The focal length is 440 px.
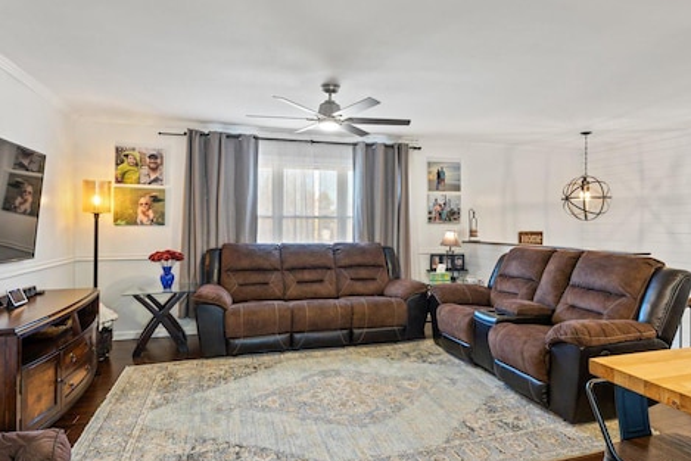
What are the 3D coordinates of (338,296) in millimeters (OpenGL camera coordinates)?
(-80, -740, -5021)

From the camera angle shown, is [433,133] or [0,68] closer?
[0,68]

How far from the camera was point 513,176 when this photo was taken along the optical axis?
6730 mm

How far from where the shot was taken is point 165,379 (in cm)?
369

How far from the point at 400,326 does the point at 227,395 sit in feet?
6.47

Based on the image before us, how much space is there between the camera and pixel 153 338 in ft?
16.6

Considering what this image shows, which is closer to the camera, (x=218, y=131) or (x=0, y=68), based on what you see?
(x=0, y=68)

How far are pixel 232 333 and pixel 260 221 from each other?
1652 millimetres

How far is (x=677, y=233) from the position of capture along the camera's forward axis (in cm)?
556

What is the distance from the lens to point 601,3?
2189mm

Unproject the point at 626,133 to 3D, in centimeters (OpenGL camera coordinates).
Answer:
(370, 129, -562)

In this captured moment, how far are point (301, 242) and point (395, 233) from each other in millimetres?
1249

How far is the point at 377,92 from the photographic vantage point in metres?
3.85

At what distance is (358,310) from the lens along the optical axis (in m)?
4.53

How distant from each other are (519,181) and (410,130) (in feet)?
7.58

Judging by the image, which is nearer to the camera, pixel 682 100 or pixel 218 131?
pixel 682 100

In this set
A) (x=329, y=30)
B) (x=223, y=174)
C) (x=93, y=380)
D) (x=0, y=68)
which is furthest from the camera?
(x=223, y=174)

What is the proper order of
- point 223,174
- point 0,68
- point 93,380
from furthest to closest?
point 223,174
point 93,380
point 0,68

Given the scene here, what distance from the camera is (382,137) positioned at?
19.1 ft

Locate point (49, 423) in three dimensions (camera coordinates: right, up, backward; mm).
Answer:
(-1809, -1172, -2781)

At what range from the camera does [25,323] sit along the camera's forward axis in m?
2.55

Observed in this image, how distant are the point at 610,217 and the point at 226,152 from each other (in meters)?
5.61

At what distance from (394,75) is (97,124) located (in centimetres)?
347
